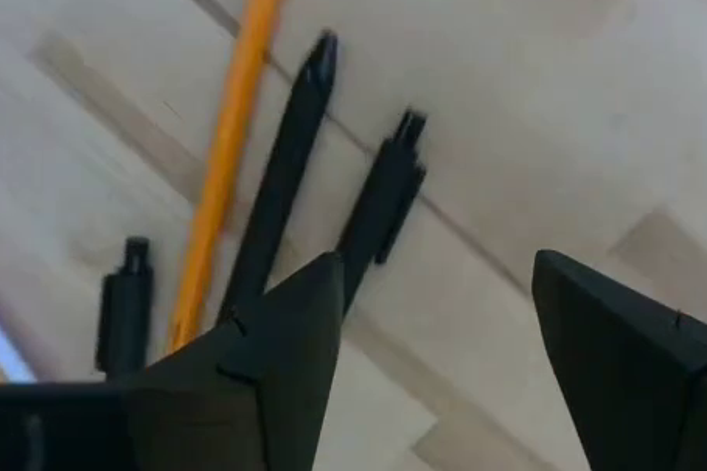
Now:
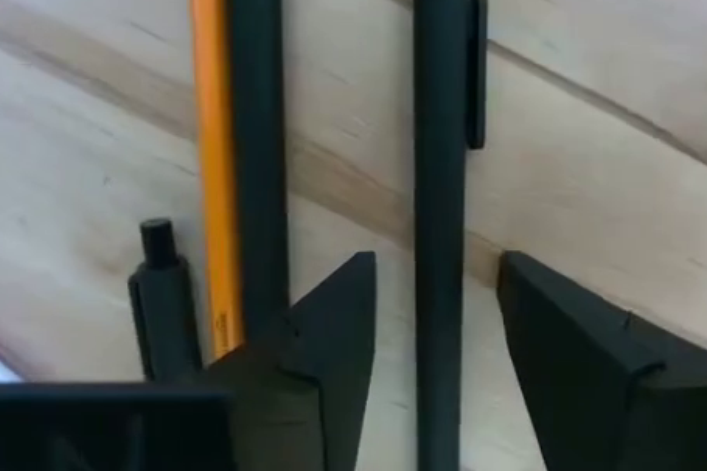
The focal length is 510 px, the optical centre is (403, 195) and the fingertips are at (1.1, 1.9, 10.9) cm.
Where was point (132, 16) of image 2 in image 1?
[164, 94]
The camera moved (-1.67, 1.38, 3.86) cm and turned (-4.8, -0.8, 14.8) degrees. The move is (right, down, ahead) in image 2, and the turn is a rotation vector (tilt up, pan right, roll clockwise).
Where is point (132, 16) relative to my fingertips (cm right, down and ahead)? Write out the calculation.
Match in image 1: (164, 94)
Lens distortion: small
With the camera's turn undone = (164, 94) rotated by (4.8, 0.8, -14.8) degrees = (146, 115)
Disparity in y = 115 − 16 = 99 px
Pixels from centre = 115 − 195 = -80 px
Depth = (focal length × move down − pixels from centre × move ahead) ÷ disparity = (510 × 1.38 − (-80) × 3.86) ÷ 99 = (703.8 − (-308.8)) ÷ 99 = 1012.6 ÷ 99 = 10.2 cm
Right of the camera = (x − centre x) × depth ÷ focal length = (132 − 403) × 10.2 ÷ 510 = -5.4 cm
Down from the camera = (y − centre y) × depth ÷ focal length = (16 − 195) × 10.2 ÷ 510 = -3.6 cm
From the fingertips = (right, down, depth) − fingertips = (-5.4, -3.6, 10.2) − (1.1, 1.9, 10.9) = (-6.5, -5.5, -0.7) cm
If I closed now, would that point be between the fingertips? no
